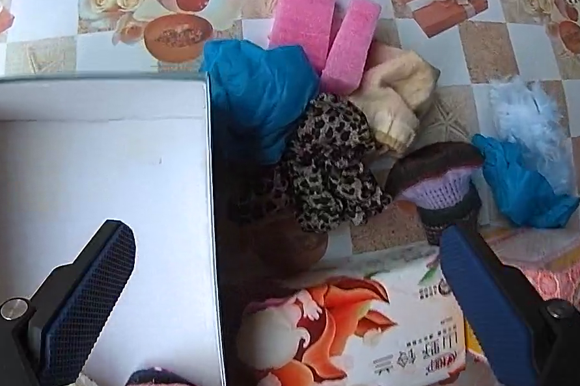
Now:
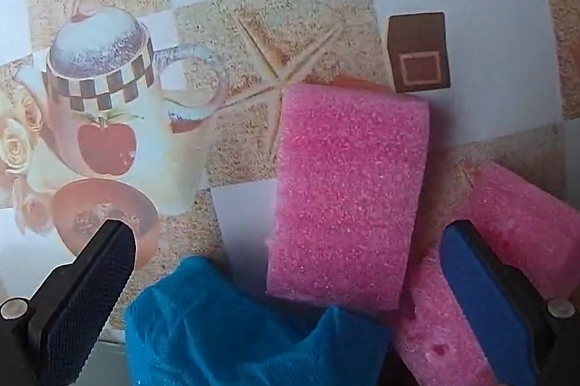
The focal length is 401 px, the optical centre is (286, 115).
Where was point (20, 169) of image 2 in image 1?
[130, 9]
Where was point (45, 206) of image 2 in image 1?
[141, 28]
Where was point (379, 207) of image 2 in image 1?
[317, 16]
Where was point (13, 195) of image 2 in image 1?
[117, 23]
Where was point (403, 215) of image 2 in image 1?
[326, 20]
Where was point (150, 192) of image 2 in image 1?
[211, 20]
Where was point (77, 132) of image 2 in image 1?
out of view
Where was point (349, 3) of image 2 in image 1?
out of view
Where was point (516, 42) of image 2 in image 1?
out of view
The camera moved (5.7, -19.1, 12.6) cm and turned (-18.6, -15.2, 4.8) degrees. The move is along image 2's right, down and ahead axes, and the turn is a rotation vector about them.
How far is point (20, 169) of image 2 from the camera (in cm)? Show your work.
In image 1: (130, 9)
Lens distortion: too large to triangulate
Estimated depth: about 14.3 cm
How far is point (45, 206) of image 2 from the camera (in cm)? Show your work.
In image 1: (141, 28)
Lens distortion: too large to triangulate
Estimated depth: about 14.4 cm
